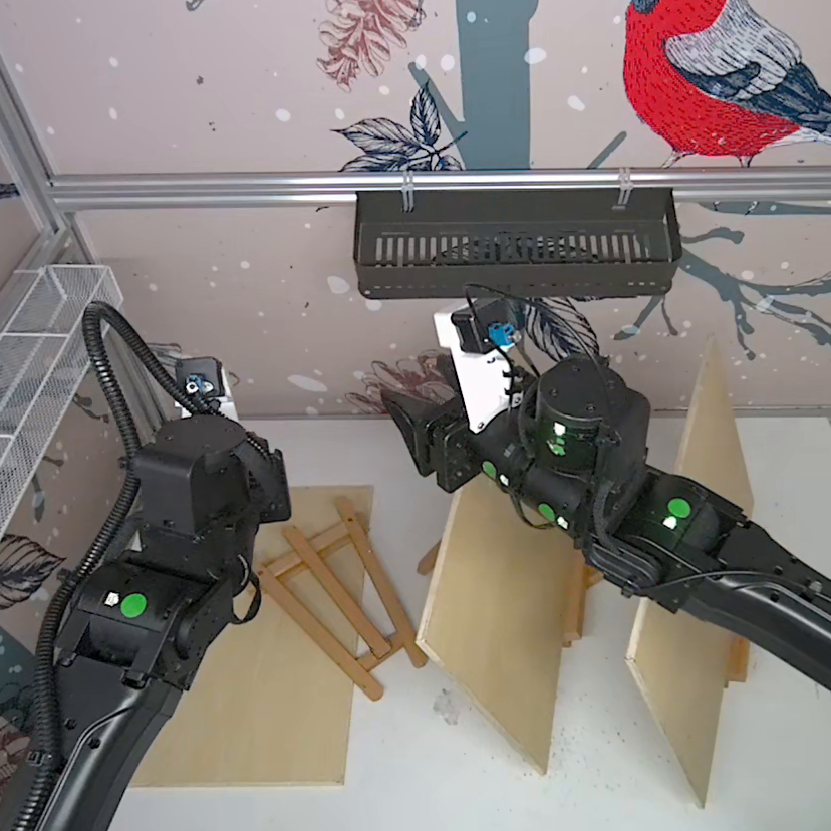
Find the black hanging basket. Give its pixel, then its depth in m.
(403, 249), 0.949 m
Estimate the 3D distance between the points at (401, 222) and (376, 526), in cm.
42.7
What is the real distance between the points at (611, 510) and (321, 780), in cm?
56.1
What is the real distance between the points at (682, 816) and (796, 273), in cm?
76.8
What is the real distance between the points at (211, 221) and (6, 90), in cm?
26.1
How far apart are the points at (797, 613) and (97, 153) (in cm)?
95.6
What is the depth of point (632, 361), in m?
1.200
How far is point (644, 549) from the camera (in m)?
0.477
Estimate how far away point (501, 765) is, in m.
0.865
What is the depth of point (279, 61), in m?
0.858
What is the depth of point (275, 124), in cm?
90.8
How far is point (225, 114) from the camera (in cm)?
90.0
